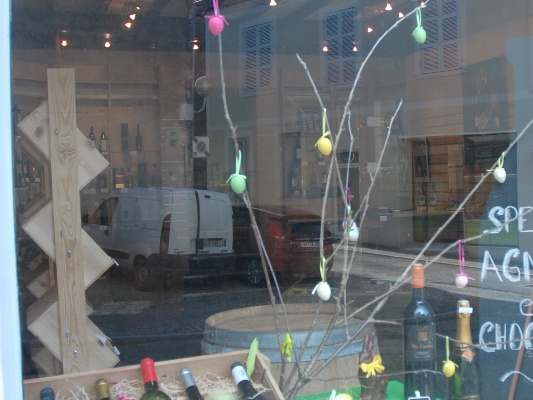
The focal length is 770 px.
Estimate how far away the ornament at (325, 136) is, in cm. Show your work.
Edge pixels: (326, 109), (317, 150)
Actual size: about 9.5 cm
Size in the image = sqrt((326 - 317)^2 + (150 - 109)^2) = 42 px
Distance = focal length * actual size / size in the image = 770 * 9.5 / 42 = 174.2 cm
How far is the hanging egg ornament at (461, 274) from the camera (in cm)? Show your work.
Edge pixels: (462, 240), (459, 288)
Actual size: about 12.1 cm
Size in the image = sqrt((462 - 459)^2 + (288 - 240)^2) = 48 px
Distance = focal length * actual size / size in the image = 770 * 12.1 / 48 = 194.1 cm
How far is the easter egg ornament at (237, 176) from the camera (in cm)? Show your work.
Edge pixels: (238, 149), (237, 195)
Actual size: about 9.8 cm
Size in the image = sqrt((238 - 237)^2 + (195 - 149)^2) = 46 px
Distance = focal length * actual size / size in the image = 770 * 9.8 / 46 = 164.0 cm
